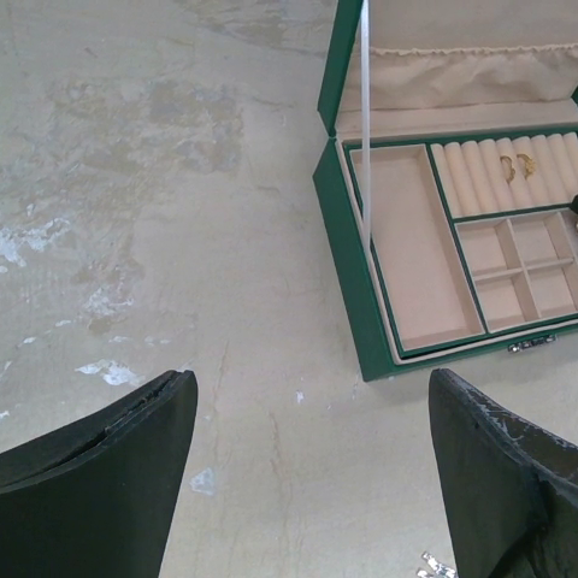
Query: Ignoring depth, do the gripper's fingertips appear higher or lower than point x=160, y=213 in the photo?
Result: lower
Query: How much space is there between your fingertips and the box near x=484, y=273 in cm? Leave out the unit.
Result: 27.0
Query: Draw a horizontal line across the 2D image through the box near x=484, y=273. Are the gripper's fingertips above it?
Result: no
